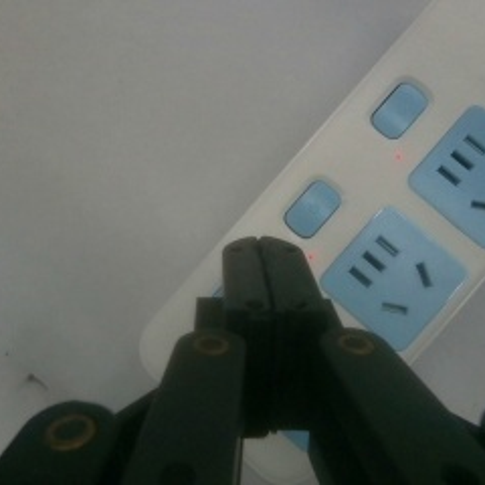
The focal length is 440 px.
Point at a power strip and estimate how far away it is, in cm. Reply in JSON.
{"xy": [479, 116], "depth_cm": 13.8}
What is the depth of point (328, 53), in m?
0.171
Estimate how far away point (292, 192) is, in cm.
14.1
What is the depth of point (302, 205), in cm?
14.1
